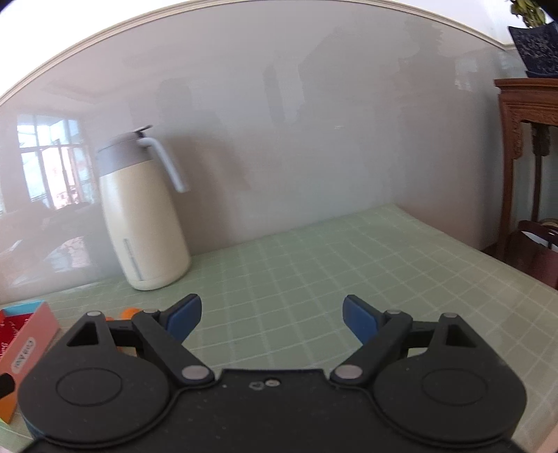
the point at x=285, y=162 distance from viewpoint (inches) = 20.0
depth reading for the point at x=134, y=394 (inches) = 1.7
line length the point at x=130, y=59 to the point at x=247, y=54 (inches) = 9.6
